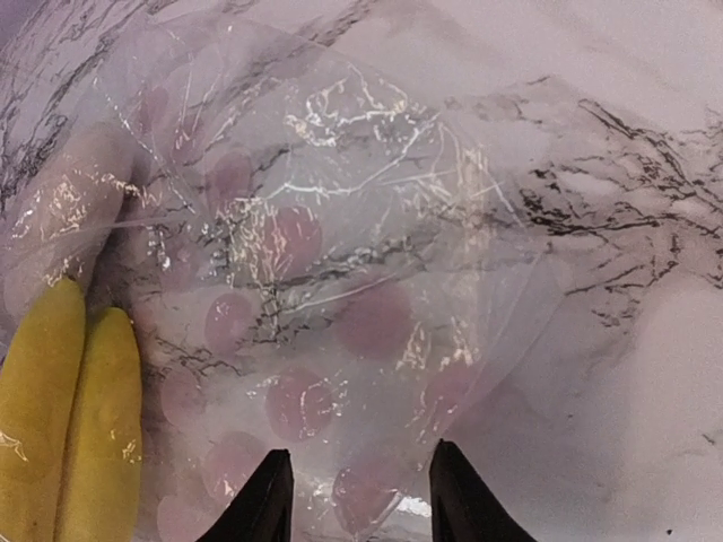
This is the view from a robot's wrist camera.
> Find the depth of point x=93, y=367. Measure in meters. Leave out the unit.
0.123
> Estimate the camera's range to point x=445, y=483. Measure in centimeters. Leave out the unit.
7.9
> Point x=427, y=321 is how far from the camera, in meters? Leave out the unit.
0.116
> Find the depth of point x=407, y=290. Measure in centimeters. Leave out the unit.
11.9
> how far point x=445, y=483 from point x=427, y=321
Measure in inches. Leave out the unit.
2.0
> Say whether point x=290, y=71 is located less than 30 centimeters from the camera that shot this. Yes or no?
yes
